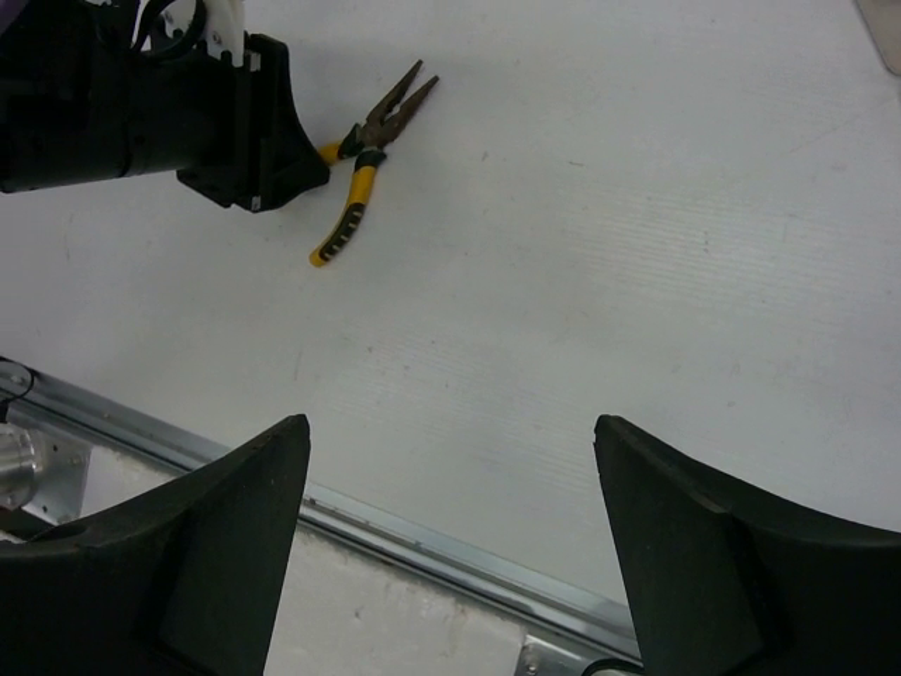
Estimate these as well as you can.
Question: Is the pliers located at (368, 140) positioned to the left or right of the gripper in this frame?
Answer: left

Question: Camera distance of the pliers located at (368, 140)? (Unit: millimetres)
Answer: 397mm

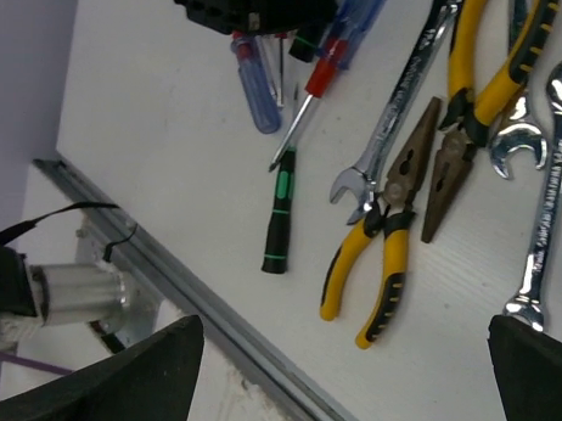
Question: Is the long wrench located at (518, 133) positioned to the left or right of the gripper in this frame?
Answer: right

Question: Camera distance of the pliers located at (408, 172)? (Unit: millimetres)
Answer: 295mm

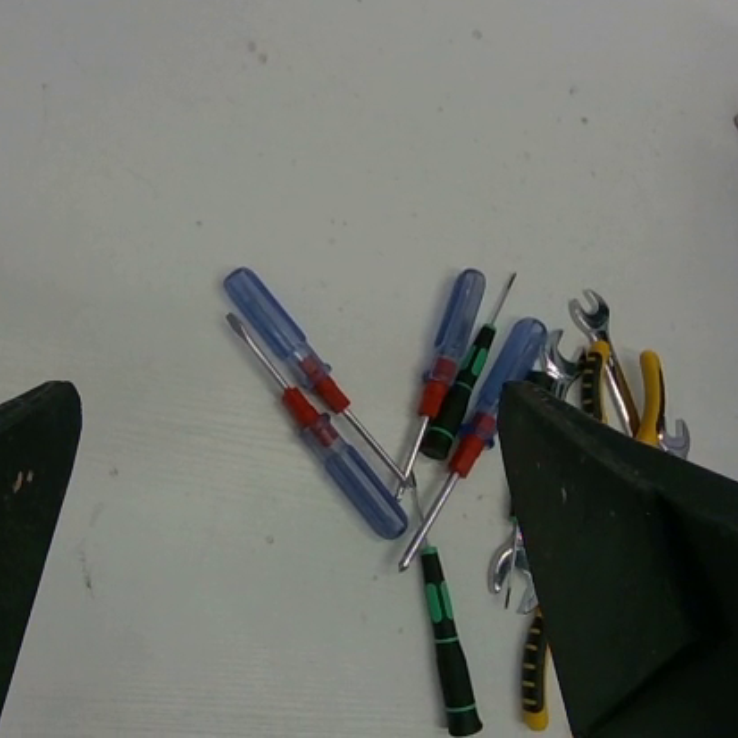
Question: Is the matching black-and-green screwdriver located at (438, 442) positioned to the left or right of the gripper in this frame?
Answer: right

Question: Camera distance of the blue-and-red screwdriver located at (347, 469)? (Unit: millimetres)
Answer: 392mm

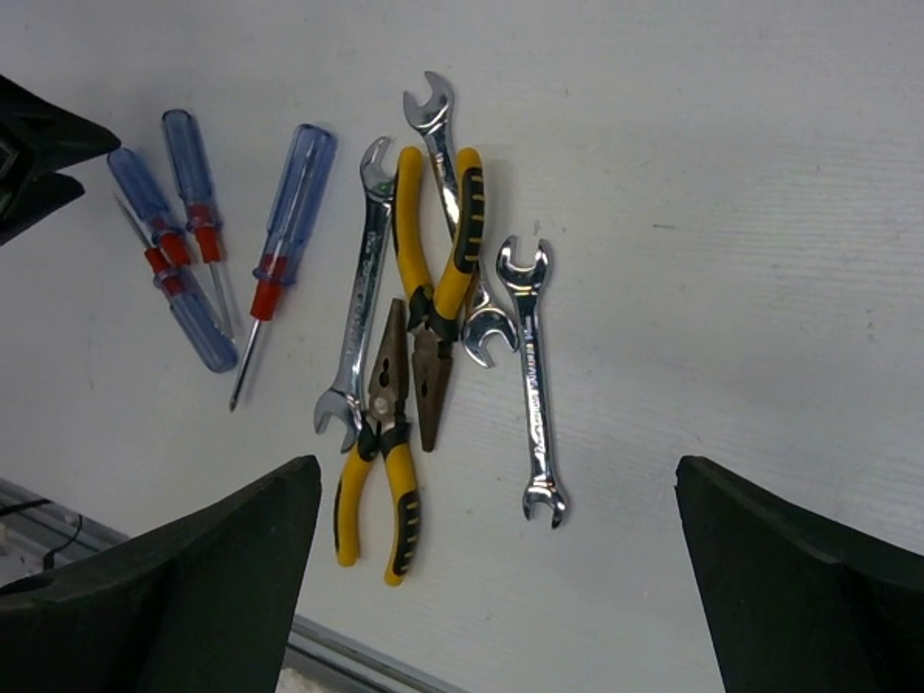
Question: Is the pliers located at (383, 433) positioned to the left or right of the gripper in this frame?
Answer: left

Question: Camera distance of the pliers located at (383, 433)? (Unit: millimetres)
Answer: 347mm

